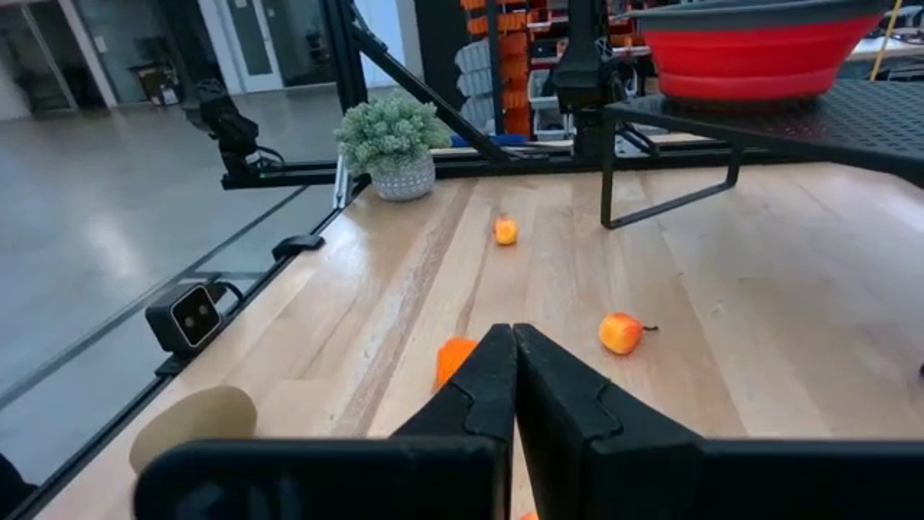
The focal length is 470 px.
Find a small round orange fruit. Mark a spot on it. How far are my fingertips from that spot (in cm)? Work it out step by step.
Where the fingertips would meet: at (508, 343), depth ≈ 10.9 cm
Small round orange fruit: at (621, 327), depth ≈ 34.0 cm
Forward = object depth - fingertip depth = 34.0 - 10.9 = 23.1 cm
Right of the fingertips ≈ 10.5 cm
Down from the fingertips ≈ 2.8 cm
Total distance = √(forward² + right² + down²) = √(23.1² + 10.5² + 2.8²) = 25.5 cm
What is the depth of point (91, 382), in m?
1.718
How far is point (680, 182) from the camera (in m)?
0.630
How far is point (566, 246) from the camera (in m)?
0.509
